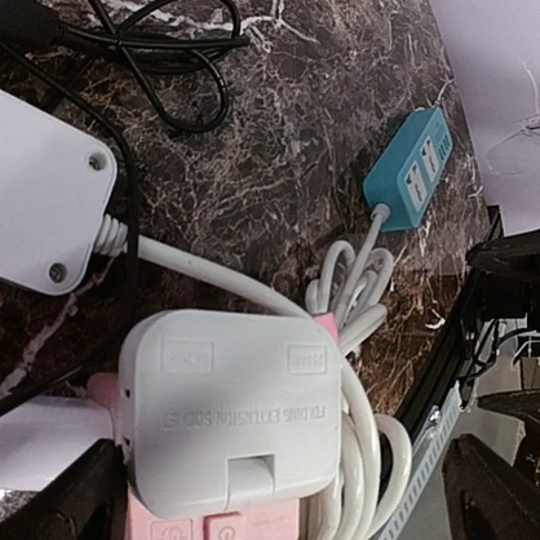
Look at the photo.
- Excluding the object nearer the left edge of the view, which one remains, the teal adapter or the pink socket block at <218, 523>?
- The teal adapter
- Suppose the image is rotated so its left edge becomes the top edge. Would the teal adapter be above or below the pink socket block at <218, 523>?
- Below
